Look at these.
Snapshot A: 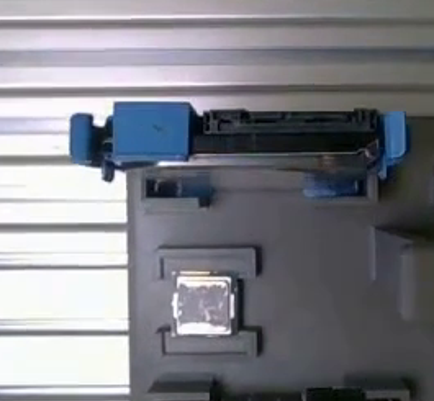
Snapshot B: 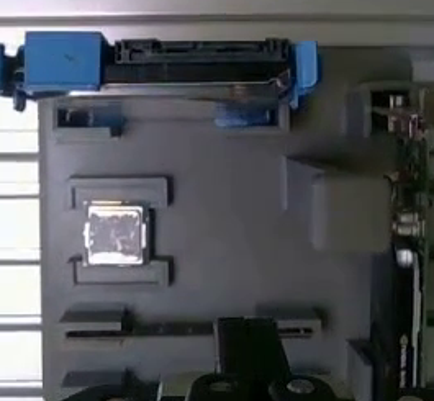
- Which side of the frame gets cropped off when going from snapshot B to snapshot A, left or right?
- right
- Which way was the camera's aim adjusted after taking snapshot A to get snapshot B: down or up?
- down
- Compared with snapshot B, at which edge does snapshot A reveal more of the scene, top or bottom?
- top
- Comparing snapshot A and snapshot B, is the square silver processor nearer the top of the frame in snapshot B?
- yes
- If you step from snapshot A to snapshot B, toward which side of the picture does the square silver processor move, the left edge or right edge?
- left edge
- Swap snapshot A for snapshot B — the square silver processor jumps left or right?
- left
